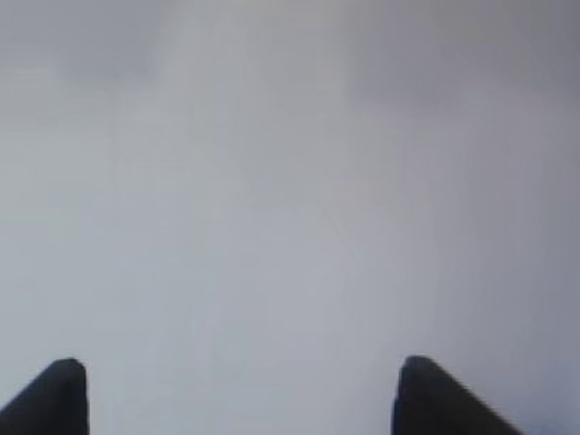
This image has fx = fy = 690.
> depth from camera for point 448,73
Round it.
27 centimeters
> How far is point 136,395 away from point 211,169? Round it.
10 centimeters
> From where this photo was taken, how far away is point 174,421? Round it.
28 centimeters
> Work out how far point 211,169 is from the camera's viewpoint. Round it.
26 centimeters
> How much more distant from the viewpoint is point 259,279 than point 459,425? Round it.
18 centimeters
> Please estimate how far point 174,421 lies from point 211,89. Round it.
14 centimeters
